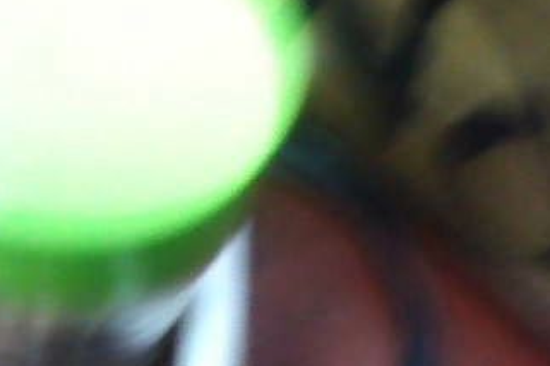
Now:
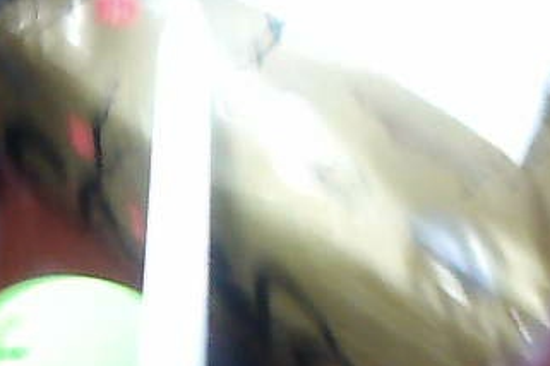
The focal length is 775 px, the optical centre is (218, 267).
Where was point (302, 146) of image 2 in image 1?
out of view
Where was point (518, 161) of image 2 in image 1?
out of view
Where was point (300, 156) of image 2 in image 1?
out of view
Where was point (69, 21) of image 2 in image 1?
out of view
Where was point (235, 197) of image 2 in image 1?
out of view
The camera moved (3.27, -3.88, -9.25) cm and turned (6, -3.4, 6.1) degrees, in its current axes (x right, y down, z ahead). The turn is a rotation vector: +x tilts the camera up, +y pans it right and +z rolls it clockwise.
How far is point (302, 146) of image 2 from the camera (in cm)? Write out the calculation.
Same point in image 1: out of view, so can't triangulate
Depth ≈ 19.3 cm
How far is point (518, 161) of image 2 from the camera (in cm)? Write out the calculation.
Same point in image 1: out of view, so can't triangulate
Depth ≈ 19.0 cm
